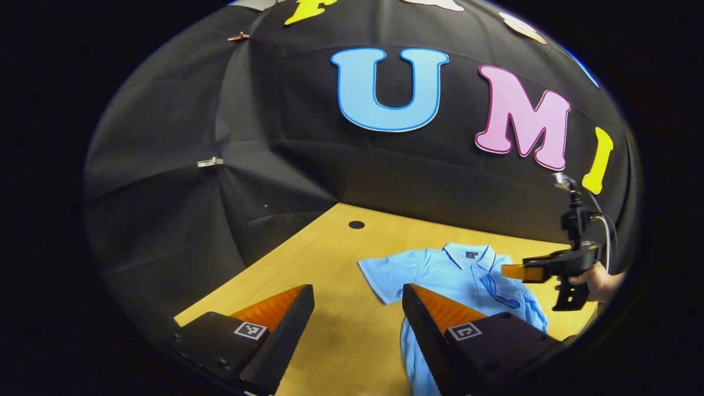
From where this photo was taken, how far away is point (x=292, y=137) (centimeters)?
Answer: roughly 61.0 cm
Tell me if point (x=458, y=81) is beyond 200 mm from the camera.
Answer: yes
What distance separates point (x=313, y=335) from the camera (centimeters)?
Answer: roughly 22.7 cm
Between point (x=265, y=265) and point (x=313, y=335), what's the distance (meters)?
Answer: roughly 0.228 m
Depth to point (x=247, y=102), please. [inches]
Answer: roughly 21.1 in
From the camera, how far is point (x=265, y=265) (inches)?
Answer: roughly 15.3 in
